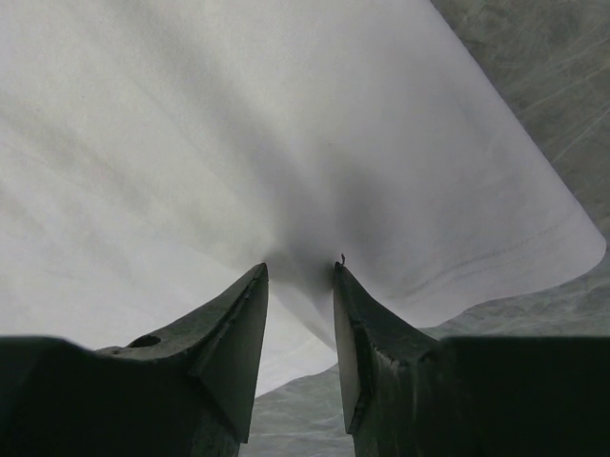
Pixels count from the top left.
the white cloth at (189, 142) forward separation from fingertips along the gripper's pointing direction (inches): 0.7
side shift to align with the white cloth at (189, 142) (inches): left by 1.4
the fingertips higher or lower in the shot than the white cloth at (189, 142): lower
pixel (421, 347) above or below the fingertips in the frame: below
